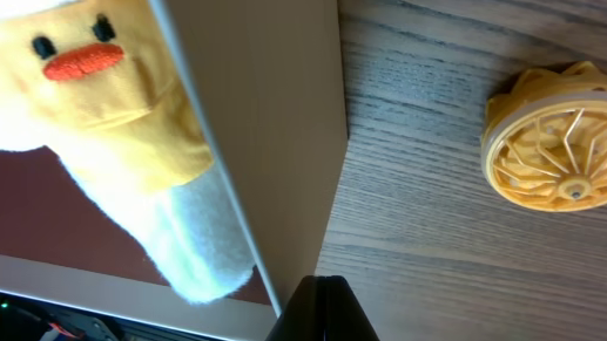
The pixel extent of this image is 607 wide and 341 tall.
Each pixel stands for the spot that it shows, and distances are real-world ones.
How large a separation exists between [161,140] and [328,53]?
0.068 metres

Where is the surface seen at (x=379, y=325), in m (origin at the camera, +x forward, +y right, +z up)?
(0.296, 0.059, -0.120)

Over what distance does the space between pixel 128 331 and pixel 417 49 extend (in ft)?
1.356

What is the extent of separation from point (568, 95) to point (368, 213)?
11.4 centimetres

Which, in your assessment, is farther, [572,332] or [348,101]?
[572,332]

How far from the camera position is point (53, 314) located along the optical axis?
401mm

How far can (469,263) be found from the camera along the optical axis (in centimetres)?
21.2

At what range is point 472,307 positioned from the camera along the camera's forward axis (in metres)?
0.245

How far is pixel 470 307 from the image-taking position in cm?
24.5

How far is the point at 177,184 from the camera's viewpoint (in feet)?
0.287

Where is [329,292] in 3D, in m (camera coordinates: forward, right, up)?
(0.082, 0.006, -0.026)

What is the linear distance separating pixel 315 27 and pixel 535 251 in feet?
0.539

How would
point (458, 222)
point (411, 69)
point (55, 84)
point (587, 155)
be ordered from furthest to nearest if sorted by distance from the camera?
point (458, 222)
point (411, 69)
point (587, 155)
point (55, 84)

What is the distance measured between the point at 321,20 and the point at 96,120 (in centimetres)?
7.1

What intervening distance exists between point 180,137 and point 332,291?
0.046m

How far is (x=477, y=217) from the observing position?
0.604ft

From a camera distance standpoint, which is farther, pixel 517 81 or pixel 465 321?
pixel 465 321

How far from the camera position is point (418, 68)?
0.449ft

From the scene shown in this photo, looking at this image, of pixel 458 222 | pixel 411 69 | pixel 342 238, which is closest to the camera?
pixel 411 69

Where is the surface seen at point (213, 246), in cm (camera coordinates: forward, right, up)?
(9.7, -2.3, -1.9)

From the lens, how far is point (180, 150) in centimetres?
8.3

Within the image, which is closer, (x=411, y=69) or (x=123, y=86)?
(x=123, y=86)

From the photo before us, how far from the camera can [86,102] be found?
0.237ft
